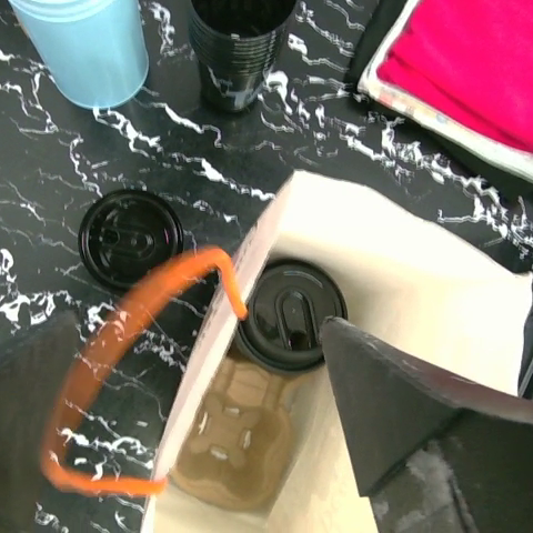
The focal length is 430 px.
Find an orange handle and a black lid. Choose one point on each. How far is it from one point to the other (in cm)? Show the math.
Orange handle: pixel (99, 365), depth ~ 43.2 cm
Black lid: pixel (131, 230), depth ~ 38.0 cm
Difference in the image plane ~ 13.7 cm
Depth difference = 43.2 - 38.0 = 5.2 cm
Distance = sqrt(difference in the image plane**2 + depth difference**2) = sqrt(13.7**2 + 5.2**2) = 14.7 cm
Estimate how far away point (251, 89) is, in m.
0.41
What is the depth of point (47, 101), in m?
0.47
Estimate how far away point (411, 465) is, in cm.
8.8
